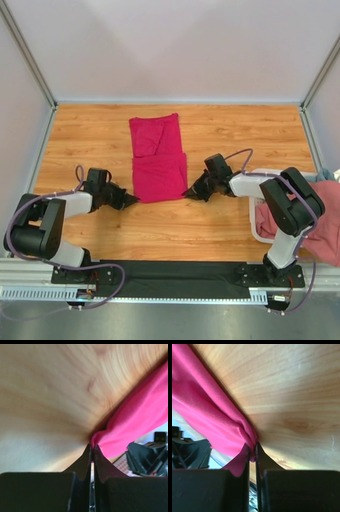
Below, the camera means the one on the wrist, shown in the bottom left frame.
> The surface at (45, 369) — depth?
The depth is 5.4 centimeters.
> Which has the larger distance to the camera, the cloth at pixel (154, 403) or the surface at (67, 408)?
Farther: the cloth at pixel (154, 403)
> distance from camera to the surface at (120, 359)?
Looks like 7.7 centimeters.
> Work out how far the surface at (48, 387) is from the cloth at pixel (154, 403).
Looks like 11.5 centimeters.
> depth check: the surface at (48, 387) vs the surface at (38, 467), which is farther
The surface at (38, 467) is the more distant one.
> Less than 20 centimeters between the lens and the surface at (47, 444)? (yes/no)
Yes
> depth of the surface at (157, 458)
Roughly 30.6 centimeters from the viewpoint.
